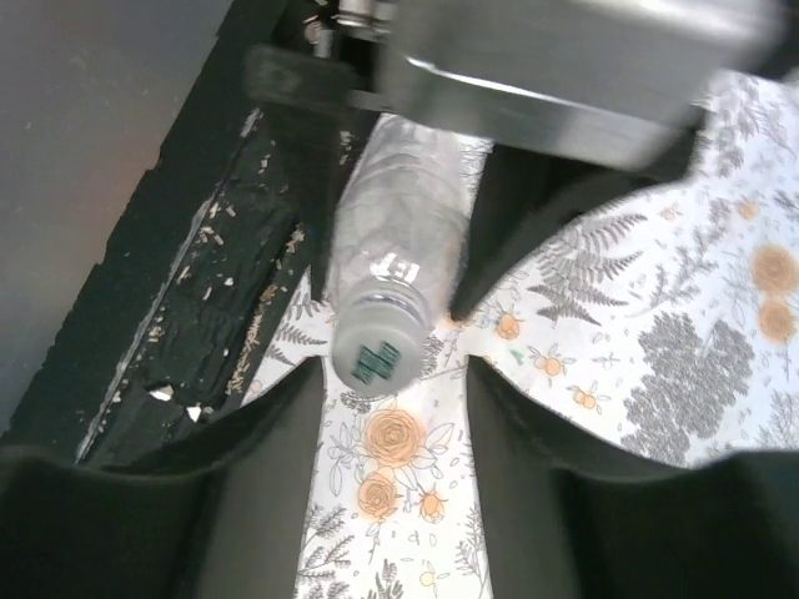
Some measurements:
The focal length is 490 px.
how far is the hand from the bottle at the finger tips
Answer: 7 centimeters.
From the tips of the fingers, how far is it to the label located at (372,365)?
Answer: 1 centimeter.
whats the distance to the white cap from the gripper fingers
Answer: 1 centimeter.
